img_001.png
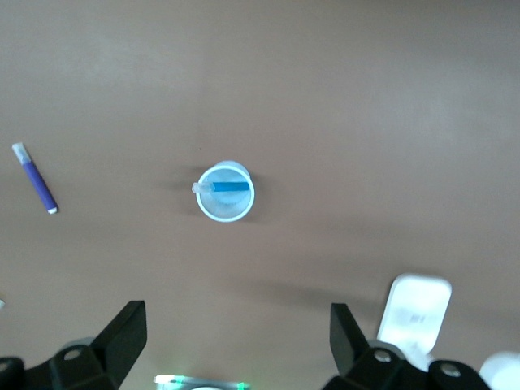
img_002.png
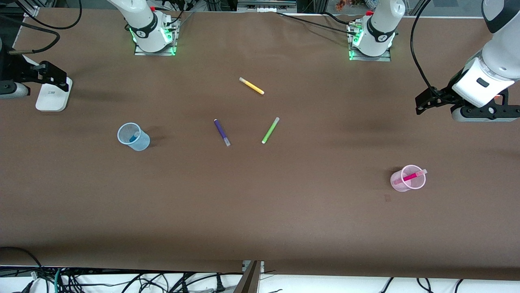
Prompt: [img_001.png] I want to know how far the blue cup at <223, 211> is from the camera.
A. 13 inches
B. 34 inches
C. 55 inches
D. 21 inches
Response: D

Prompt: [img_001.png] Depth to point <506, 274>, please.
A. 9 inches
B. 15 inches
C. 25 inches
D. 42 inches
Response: C

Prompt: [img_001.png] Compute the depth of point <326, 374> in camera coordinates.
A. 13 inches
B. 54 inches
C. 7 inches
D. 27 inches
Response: D

